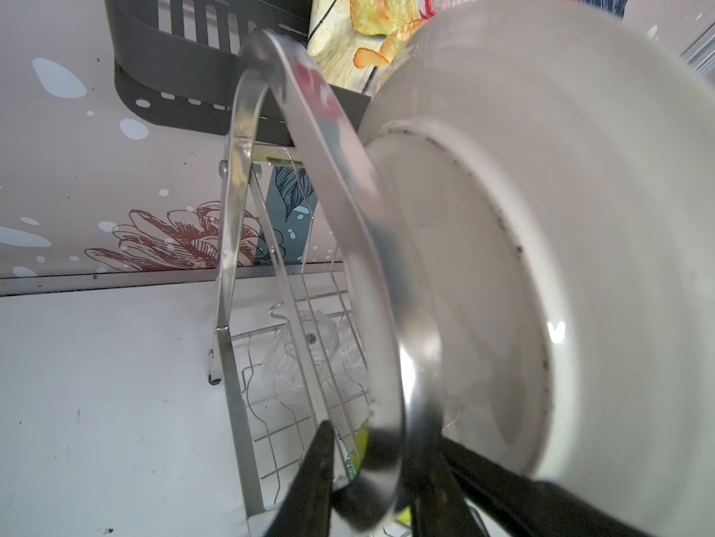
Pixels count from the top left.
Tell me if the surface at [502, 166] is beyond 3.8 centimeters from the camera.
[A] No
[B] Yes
B
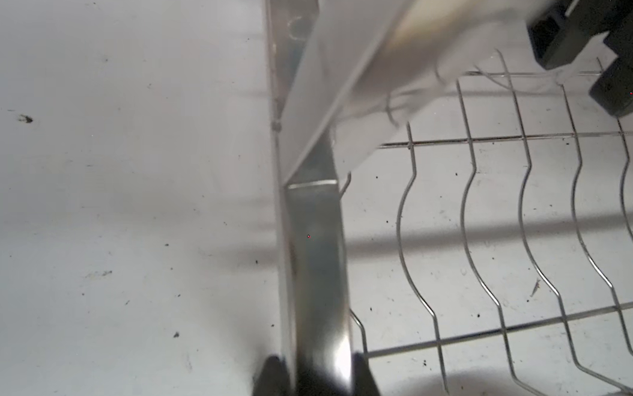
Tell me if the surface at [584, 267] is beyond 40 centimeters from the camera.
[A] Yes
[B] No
B
